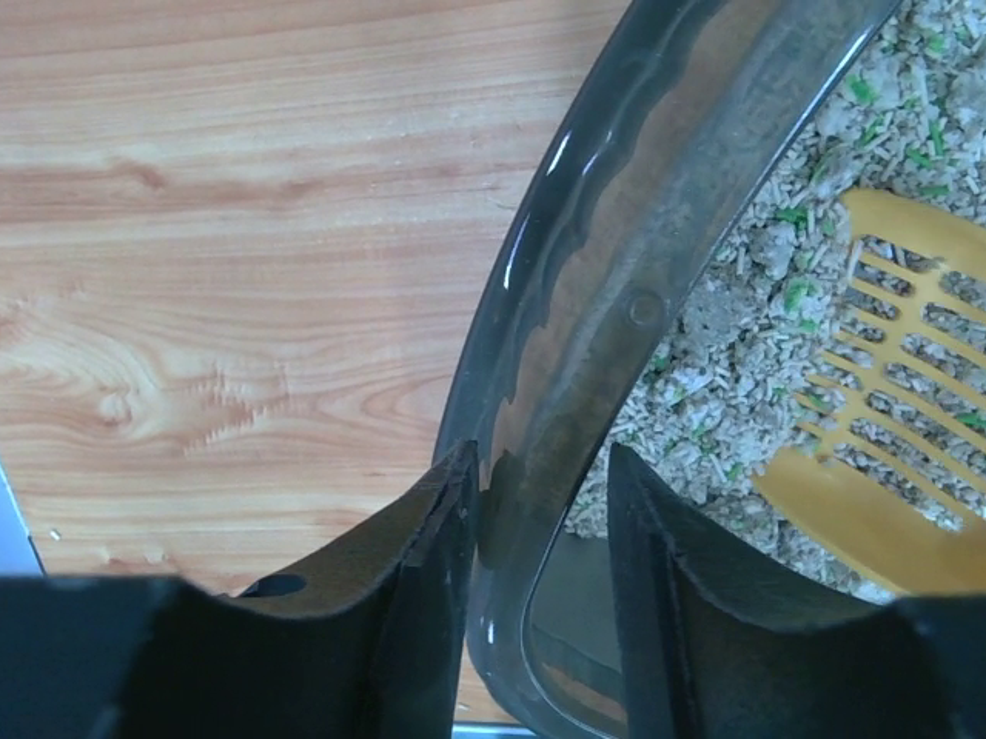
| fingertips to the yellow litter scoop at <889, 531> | 13.7 centimeters. |
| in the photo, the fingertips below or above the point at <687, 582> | Above. |
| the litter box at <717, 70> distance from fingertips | 8.5 centimeters. |
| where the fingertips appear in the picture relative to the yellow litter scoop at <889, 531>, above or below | Above. |
